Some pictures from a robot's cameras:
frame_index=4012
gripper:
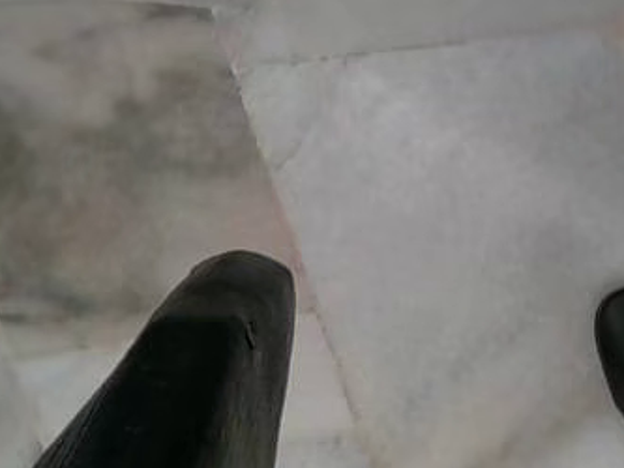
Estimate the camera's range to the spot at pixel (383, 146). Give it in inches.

25.9 inches.

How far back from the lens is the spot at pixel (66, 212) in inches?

29.7 inches.

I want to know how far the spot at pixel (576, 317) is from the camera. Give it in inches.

24.1 inches.

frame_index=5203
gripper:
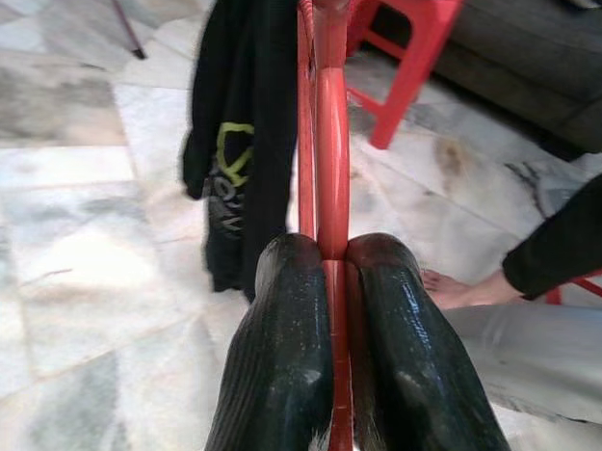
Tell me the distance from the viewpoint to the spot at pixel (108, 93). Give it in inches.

41.8 inches.

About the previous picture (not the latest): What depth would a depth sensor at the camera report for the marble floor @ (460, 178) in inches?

25.2 inches.

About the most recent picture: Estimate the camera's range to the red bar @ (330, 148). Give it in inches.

3.9 inches.

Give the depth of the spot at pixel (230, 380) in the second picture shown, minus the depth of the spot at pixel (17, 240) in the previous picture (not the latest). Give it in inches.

-27.8 inches.

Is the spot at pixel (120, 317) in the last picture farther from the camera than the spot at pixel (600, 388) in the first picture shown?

Yes.

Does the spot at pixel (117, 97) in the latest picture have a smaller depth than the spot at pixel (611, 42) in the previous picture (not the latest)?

No.

